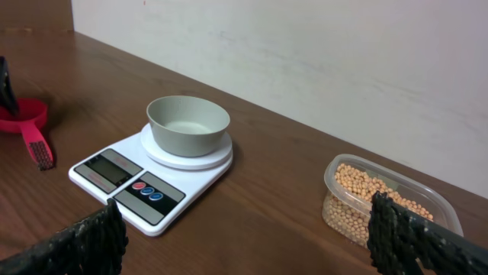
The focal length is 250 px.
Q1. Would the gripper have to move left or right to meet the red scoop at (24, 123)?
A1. left

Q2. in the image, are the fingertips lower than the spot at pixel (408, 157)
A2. yes

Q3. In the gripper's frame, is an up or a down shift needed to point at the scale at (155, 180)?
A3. down

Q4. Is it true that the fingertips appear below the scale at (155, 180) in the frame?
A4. yes

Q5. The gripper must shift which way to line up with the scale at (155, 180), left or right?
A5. left

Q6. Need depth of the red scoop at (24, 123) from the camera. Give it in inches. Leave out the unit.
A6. 14.0

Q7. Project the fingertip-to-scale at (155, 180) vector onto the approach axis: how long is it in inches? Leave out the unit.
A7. 7.7

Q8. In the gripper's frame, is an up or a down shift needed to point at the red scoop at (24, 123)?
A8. down

